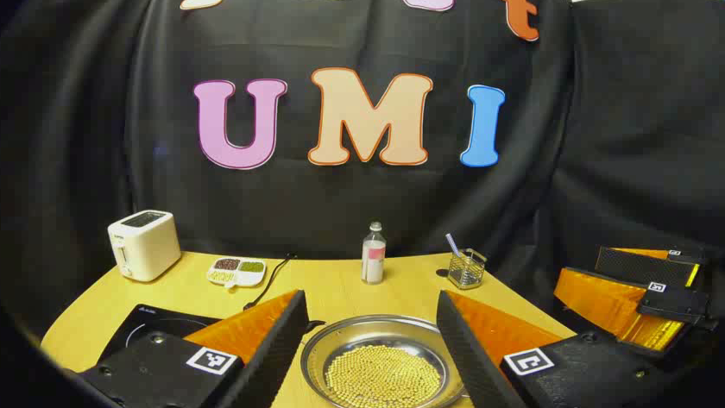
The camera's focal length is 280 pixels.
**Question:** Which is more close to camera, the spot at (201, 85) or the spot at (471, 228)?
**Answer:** spot at (201, 85)

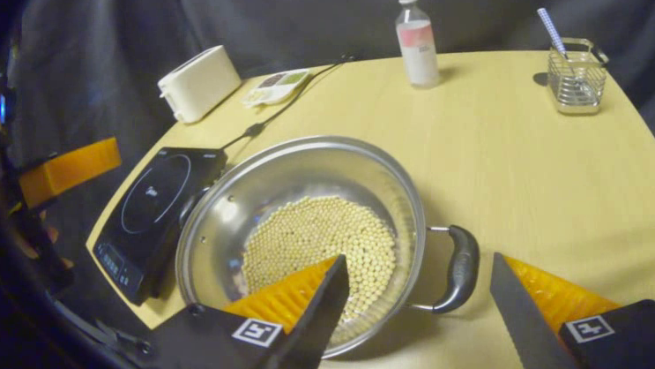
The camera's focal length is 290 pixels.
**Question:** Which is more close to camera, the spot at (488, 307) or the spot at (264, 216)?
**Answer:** spot at (488, 307)

